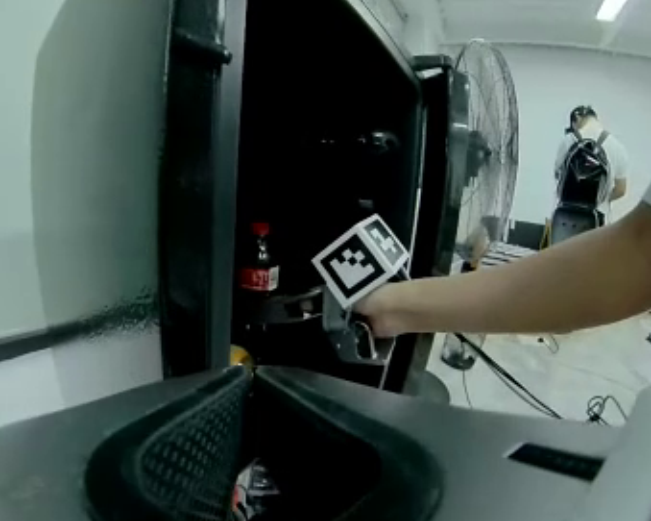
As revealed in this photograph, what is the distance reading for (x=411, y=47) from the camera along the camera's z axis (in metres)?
2.357

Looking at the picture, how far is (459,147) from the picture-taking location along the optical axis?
366 millimetres

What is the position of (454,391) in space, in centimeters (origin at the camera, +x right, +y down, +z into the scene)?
(61.2, 60.1, 133.2)

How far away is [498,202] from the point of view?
1.048 meters

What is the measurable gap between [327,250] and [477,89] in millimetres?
989

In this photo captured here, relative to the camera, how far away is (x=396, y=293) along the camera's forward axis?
1.085ft

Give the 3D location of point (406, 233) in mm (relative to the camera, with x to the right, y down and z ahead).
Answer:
(109, -35, 402)

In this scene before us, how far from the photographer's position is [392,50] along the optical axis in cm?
24.0

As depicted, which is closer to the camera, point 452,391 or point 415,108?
point 415,108

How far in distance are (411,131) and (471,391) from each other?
1.373 metres

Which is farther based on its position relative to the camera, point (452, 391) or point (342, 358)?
point (452, 391)

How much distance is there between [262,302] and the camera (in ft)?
1.267

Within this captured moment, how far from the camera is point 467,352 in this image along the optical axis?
1491 mm

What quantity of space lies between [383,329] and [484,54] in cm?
106.6

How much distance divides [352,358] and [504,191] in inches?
38.50

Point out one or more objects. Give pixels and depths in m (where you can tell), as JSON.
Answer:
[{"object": "open fridge door", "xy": [202, 100]}, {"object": "cola bottle", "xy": [260, 258], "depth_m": 0.396}]

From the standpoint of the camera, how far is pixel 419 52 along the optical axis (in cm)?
235.4
